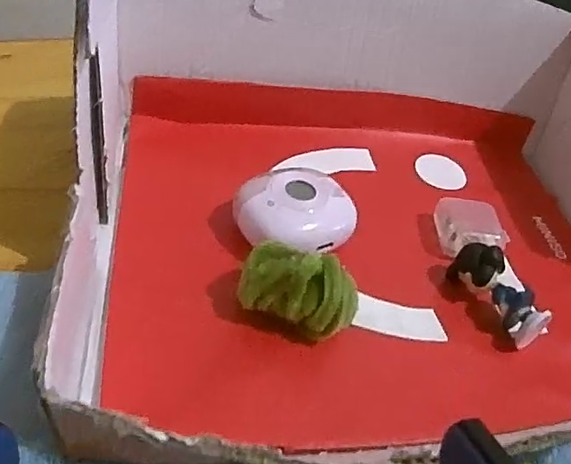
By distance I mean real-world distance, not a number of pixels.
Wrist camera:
Distance between the point at (29, 184) and the point at (298, 337) please
Round it. Tell me briefly.
Roughly 16 cm in a straight line.
Where along the depth axis is the point at (298, 337), counting from the camera? Round it. Tell me briefly.
It's roughly 20 cm from the lens.
How far is the point at (152, 360) away from the point at (162, 69)? Round it. Tell me briefly.
roughly 17 cm
Does the point at (152, 360) or the point at (162, 69) sit farther from the camera? Tell me briefly.
The point at (162, 69) is more distant.
The point at (565, 440) or the point at (29, 184): which one is farther away from the camera? Tell me briefly.
Looks like the point at (29, 184).
I need to know if the point at (111, 202) is closer than 58 cm to the camera. (Y/N)
Y
